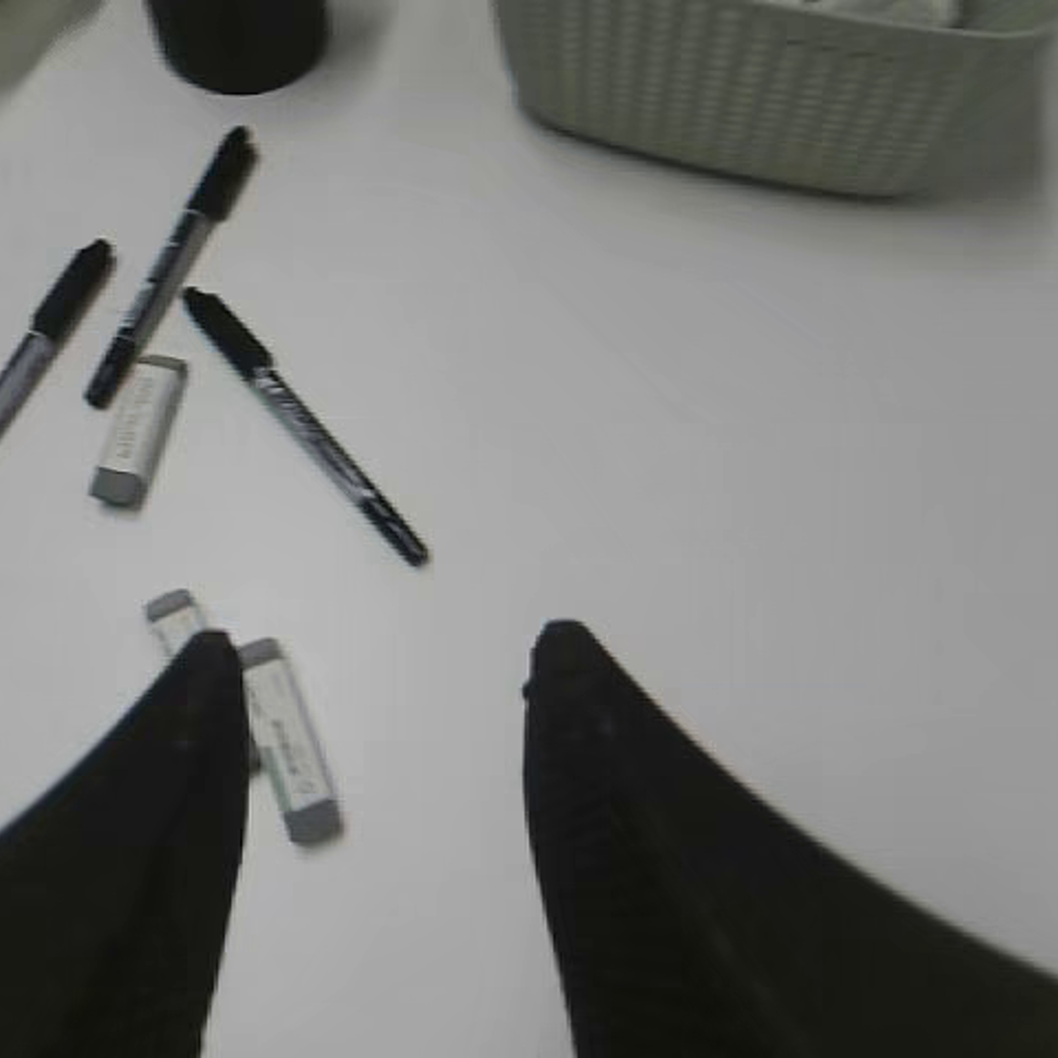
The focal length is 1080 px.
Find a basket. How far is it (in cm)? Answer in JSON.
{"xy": [752, 91], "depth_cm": 38.3}
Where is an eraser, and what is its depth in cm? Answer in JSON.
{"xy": [287, 741], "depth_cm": 32.2}
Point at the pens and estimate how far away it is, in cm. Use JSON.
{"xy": [292, 417], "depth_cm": 37.8}
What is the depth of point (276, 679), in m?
0.33
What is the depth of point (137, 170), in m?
0.44
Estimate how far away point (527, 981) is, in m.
0.30
